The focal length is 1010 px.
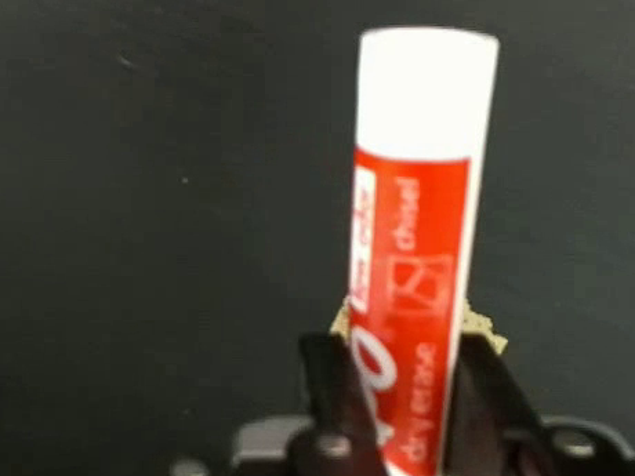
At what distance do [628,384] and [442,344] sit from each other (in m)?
0.182

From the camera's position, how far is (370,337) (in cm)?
15.3

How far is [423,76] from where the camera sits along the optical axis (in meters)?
0.137

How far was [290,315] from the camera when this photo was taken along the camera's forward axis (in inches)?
11.09

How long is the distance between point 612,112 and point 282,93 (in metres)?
0.090

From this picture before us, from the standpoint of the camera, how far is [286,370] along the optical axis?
0.288 metres

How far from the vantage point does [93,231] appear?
0.839ft

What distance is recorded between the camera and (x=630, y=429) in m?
0.323

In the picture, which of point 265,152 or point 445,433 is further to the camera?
point 265,152

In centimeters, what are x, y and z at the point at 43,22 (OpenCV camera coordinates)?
(-6.4, -5.0, 23.5)

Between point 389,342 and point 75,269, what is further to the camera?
point 75,269

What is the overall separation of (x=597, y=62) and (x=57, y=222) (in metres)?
0.145

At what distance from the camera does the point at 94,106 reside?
245mm

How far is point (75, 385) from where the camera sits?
271mm

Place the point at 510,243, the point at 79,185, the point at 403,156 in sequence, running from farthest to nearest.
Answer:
1. the point at 510,243
2. the point at 79,185
3. the point at 403,156

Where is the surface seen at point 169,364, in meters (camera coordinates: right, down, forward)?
(-0.041, 0.035, 0.277)

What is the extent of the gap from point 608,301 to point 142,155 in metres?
0.143

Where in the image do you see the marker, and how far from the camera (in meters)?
(430, 206), 0.143 meters
